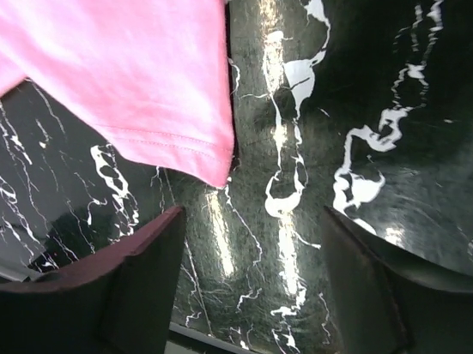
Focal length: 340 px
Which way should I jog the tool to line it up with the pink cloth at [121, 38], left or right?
Left
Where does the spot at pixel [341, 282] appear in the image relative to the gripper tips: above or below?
Below
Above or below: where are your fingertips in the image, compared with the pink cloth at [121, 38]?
Below
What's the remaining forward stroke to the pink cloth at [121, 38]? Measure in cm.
7.2 cm
